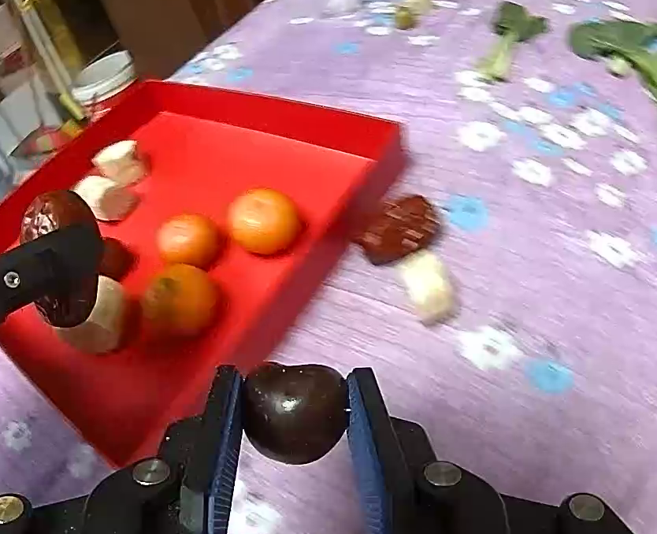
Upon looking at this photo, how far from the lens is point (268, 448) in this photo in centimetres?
11.3

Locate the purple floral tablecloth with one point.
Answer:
[606,439]

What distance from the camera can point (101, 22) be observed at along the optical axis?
1.862 m

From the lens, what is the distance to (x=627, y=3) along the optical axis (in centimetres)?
41.8

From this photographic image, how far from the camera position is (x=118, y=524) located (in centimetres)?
6.2

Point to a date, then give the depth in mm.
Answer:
(399,228), 241 mm

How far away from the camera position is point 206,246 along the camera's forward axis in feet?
0.844

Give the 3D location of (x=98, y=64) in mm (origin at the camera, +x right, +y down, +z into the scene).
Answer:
(-1007, -897, 1831)

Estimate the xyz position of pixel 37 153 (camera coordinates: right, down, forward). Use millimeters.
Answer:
(-1408, -549, 2000)

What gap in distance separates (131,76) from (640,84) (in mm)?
1864

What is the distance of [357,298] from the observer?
240 mm

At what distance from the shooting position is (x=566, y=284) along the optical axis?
220 millimetres

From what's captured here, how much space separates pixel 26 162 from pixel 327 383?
95.72 inches

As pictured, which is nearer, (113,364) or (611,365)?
(611,365)

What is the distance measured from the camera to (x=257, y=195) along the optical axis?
25.4cm

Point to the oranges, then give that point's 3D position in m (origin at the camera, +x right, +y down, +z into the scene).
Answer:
[261, 220], at (-0.034, -0.024, 0.249)

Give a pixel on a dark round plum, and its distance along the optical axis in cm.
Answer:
(295, 409), 11.0 cm

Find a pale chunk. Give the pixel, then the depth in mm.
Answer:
(428, 287), 206 mm

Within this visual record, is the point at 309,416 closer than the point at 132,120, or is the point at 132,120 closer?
the point at 309,416

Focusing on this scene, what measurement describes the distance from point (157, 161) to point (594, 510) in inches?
13.77

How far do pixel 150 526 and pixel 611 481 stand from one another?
173mm

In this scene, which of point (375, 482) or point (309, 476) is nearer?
point (375, 482)
